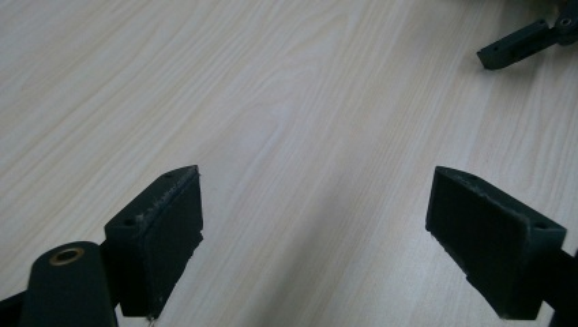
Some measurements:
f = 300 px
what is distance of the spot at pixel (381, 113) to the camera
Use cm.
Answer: ~21.4 cm
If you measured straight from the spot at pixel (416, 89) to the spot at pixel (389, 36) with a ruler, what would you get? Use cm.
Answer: ~5.7 cm
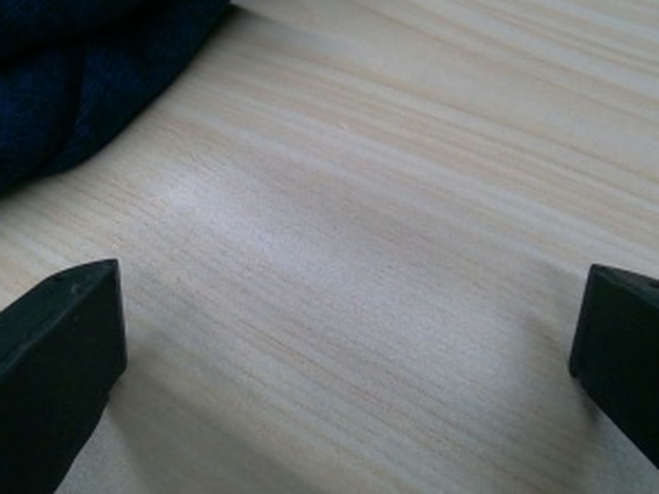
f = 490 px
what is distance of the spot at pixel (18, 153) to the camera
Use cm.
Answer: ~10.8 cm
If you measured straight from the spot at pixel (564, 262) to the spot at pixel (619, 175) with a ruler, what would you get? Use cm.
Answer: ~3.1 cm
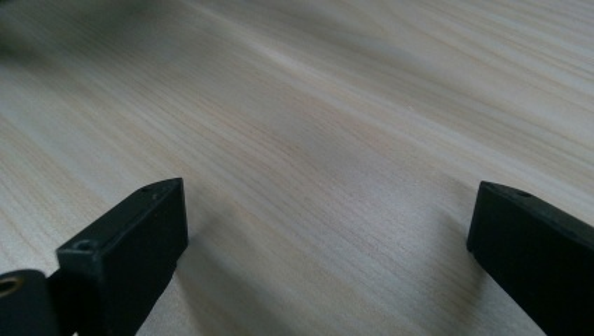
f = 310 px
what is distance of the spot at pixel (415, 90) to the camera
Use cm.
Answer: ~13.0 cm
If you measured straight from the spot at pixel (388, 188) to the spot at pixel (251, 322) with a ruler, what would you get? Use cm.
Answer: ~6.4 cm
